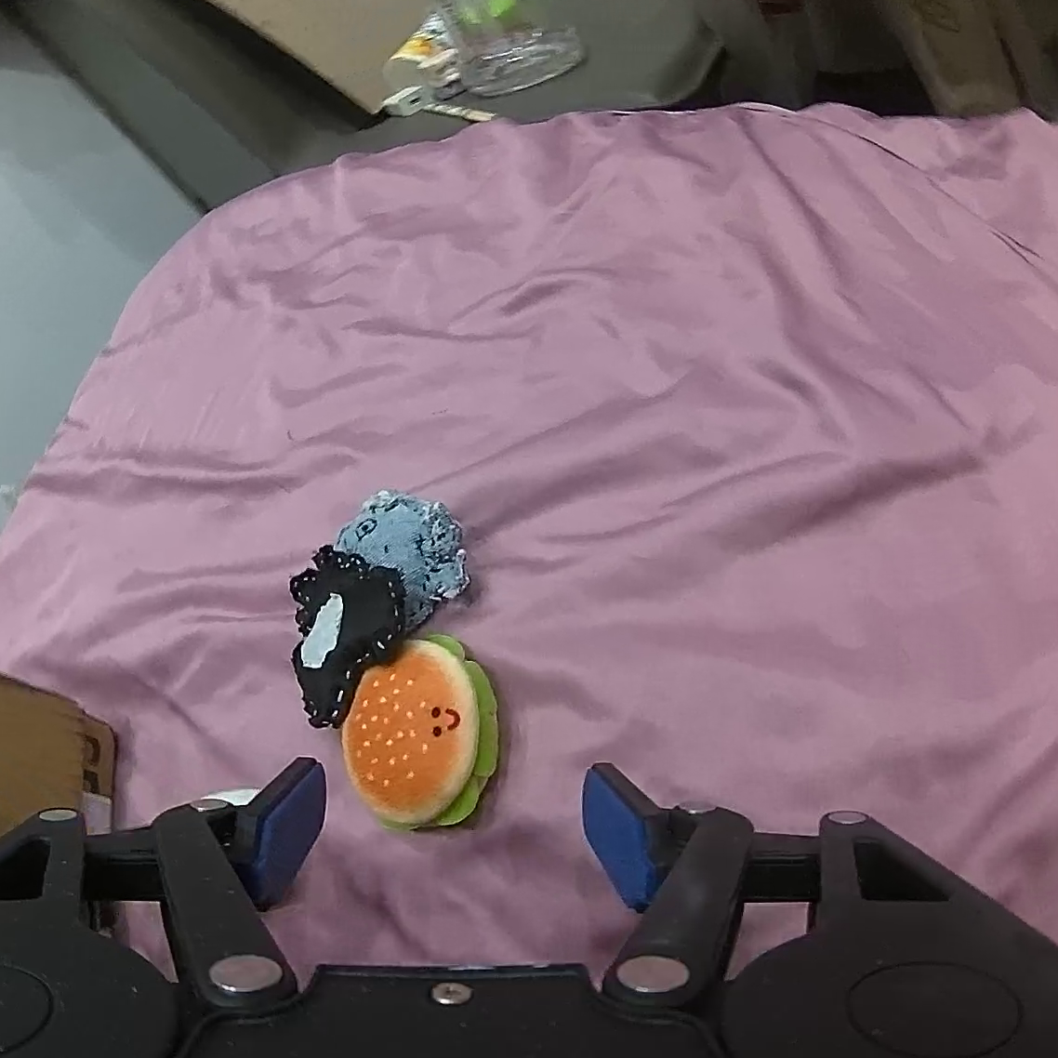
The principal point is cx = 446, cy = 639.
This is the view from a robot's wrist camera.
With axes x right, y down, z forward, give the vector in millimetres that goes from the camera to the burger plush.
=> (-8, 33, 207)
